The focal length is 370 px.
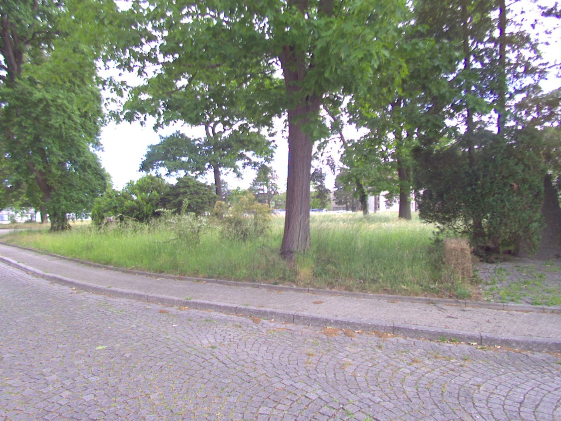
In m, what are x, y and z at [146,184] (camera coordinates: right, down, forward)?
(-7.64, -1.47, 20.40)

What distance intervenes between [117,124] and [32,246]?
12.1m

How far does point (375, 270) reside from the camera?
7672 millimetres

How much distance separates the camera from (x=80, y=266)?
1028 cm

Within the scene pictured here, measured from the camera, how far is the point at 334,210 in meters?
9.28

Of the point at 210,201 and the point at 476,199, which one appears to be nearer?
the point at 476,199

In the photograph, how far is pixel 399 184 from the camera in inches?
1442

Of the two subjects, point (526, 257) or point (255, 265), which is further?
point (526, 257)

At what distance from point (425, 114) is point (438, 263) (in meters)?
3.27

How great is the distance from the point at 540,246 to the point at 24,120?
2335 centimetres

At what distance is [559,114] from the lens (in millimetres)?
10553

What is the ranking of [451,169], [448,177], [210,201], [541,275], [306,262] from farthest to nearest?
[210,201] → [448,177] → [451,169] → [541,275] → [306,262]

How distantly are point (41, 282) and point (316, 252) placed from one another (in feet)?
22.2

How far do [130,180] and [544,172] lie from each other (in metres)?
20.8

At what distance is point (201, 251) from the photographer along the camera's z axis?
11106mm

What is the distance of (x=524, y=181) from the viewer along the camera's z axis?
31.0ft

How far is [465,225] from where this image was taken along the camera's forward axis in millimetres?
10307

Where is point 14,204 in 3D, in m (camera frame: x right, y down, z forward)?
(-36.48, -0.88, 47.67)

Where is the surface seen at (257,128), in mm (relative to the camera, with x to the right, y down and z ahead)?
(-594, -2030, 9427)

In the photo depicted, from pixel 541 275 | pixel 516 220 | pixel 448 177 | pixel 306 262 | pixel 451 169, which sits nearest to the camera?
pixel 306 262

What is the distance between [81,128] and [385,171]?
1051 inches

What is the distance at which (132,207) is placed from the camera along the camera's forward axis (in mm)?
19675

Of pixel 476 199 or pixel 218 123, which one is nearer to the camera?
pixel 218 123
